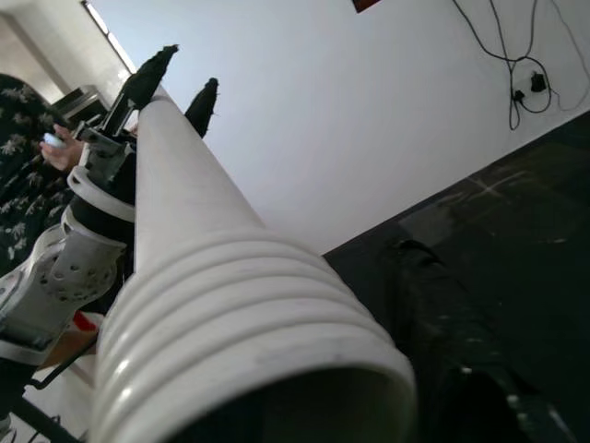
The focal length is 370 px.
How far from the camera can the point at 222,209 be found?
0.490 ft

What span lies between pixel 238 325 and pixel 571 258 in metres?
0.239

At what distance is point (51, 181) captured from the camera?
1.094 meters

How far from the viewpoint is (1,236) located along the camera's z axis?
1.024 m

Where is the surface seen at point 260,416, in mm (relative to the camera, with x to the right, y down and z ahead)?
(-7, 41, 75)

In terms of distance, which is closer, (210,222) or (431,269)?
(431,269)

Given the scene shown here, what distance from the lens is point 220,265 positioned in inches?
4.43

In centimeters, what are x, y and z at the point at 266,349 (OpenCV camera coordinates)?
(-0.5, 2.6, 7.1)

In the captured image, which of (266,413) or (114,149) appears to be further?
(114,149)

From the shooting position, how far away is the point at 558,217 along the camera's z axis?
265 mm

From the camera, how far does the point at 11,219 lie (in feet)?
3.464

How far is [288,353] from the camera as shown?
7.2cm

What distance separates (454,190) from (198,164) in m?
0.287

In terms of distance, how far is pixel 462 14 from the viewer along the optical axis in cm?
125.2

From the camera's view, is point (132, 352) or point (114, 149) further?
point (114, 149)

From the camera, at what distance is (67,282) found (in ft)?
0.881

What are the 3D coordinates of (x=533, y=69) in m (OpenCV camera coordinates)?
(0.854, -0.519, 1.338)

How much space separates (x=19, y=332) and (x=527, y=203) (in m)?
0.397

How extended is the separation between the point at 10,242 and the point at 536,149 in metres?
1.227

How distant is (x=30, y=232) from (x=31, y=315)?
939 mm

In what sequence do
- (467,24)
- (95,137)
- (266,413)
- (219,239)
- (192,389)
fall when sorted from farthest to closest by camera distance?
(467,24) → (95,137) → (219,239) → (266,413) → (192,389)

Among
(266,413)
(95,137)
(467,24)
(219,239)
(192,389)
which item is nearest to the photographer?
(192,389)

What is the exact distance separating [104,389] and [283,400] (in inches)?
1.37
